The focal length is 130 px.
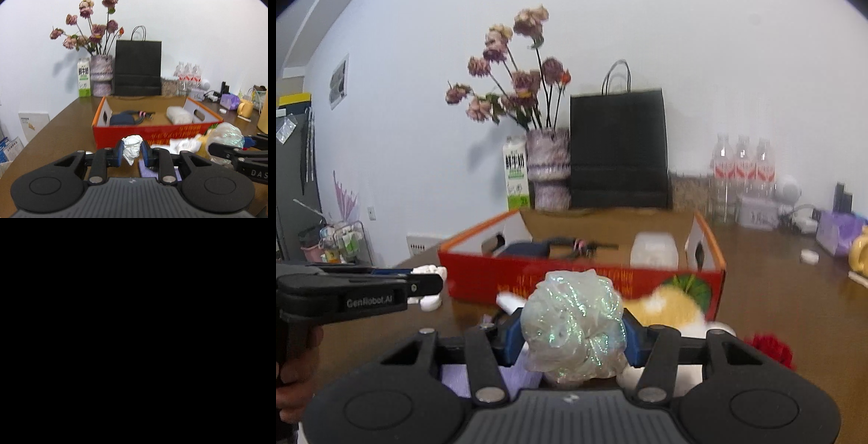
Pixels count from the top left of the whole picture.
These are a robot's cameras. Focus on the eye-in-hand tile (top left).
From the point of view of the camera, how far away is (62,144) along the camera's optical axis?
0.287 meters

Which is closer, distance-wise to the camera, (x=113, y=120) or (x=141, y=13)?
(x=113, y=120)

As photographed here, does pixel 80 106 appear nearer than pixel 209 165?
No

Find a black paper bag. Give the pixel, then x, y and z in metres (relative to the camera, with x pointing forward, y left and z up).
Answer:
[138, 67], at (0.658, -0.026, 0.246)

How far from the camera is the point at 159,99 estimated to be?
0.472 metres

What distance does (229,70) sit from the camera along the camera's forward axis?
0.762 meters

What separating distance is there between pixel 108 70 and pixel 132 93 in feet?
0.621

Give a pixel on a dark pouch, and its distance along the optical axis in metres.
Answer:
[121, 119], 0.356 metres

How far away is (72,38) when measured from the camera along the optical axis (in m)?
0.493

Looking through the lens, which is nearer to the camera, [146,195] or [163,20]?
[146,195]

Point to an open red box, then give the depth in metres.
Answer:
(150, 133), 0.254 metres

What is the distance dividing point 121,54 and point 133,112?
368 millimetres

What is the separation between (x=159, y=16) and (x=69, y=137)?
83.7 cm

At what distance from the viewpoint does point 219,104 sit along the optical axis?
2.163 ft

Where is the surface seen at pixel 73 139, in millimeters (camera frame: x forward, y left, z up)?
(312, 166, -76)

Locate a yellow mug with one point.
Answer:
(245,108)

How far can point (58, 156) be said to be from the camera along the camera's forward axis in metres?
0.243

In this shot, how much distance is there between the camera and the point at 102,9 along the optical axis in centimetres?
59.5

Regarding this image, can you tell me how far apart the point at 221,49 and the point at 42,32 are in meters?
1.383

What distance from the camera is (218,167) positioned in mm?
60

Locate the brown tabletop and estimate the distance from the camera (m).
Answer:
(67, 120), 0.418 m

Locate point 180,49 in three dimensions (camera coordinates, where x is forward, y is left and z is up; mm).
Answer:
(717, -313, 416)

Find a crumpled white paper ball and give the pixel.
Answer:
[132,148]
